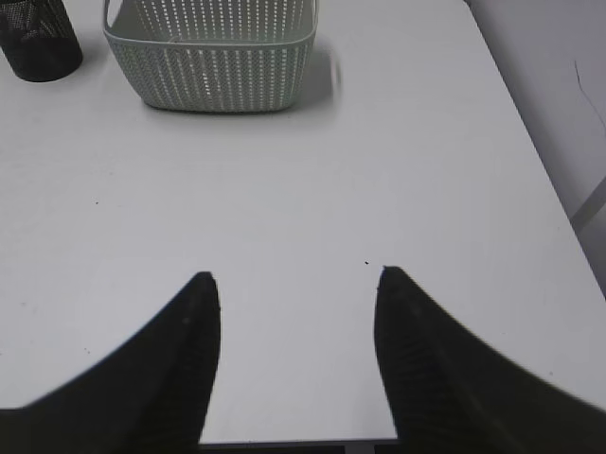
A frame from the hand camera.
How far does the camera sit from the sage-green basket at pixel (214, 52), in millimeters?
roughly 418 millimeters
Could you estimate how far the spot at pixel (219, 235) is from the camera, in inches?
roughly 15.6 inches
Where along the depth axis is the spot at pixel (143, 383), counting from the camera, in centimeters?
roughly 7.2 centimeters
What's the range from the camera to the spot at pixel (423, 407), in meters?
roughly 0.086 meters
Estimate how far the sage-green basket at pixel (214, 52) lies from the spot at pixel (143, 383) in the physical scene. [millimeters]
roughly 389 millimeters
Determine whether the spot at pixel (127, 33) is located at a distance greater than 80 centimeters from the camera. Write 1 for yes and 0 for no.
0
